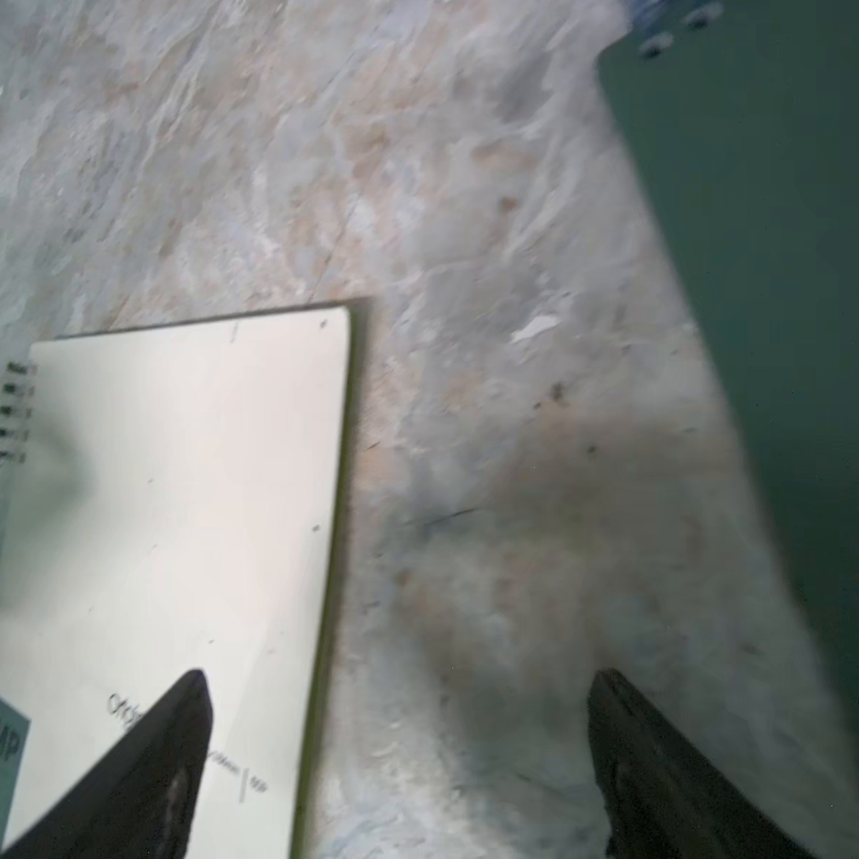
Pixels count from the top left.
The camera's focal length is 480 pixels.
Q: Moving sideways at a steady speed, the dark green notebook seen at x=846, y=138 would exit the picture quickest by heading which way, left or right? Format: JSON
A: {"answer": "right"}
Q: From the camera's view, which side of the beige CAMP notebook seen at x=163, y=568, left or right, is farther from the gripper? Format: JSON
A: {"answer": "left"}
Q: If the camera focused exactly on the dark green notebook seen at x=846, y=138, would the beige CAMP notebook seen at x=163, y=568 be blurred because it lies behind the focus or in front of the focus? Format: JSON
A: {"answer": "behind the focus"}
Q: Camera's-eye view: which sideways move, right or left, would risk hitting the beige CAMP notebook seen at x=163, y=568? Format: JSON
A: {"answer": "left"}
